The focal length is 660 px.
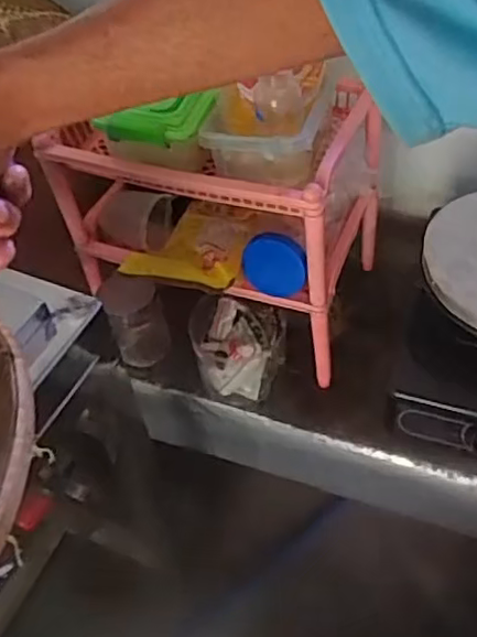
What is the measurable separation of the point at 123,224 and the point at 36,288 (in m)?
0.304

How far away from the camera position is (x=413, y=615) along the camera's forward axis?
1210 mm

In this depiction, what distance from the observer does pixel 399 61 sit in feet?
0.903

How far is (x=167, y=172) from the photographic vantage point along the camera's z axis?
79.5cm

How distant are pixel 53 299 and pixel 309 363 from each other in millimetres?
439

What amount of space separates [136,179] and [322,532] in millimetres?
759

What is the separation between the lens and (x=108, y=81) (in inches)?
11.95

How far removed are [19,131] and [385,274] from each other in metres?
0.830

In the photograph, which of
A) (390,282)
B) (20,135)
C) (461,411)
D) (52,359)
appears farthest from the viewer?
(390,282)

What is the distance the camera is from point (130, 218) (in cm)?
98.7

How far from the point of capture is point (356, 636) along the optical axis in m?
1.215

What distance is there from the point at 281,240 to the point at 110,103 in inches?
21.39

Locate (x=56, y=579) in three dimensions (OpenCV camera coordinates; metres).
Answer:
(-0.311, 0.444, 1.311)

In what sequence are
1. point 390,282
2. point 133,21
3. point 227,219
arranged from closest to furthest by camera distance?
1. point 133,21
2. point 227,219
3. point 390,282

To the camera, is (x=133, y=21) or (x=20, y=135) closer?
(x=133, y=21)

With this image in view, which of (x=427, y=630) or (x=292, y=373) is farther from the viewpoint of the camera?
(x=427, y=630)

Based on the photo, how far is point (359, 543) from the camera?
1.251 meters

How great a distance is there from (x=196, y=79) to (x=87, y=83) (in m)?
0.050

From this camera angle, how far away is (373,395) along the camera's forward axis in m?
0.973

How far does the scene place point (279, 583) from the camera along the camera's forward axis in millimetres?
1257

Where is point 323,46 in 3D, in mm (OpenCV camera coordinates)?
(38, -124, 287)

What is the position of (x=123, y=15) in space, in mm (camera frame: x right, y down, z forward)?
(-51, -134, 283)

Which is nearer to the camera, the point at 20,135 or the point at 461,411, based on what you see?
the point at 20,135
